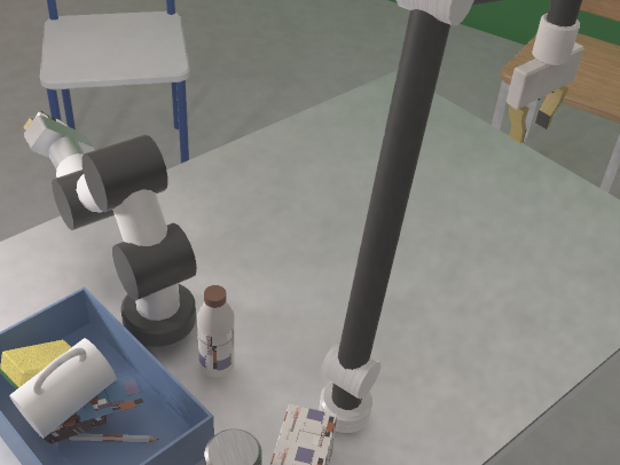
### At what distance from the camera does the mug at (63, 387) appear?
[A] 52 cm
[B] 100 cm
[B] 100 cm

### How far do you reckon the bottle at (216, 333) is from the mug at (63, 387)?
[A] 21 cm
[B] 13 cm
[A] 21 cm

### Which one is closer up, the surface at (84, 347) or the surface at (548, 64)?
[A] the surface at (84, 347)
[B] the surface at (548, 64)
[A] the surface at (84, 347)

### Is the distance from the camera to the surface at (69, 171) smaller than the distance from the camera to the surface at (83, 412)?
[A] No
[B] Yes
[A] No

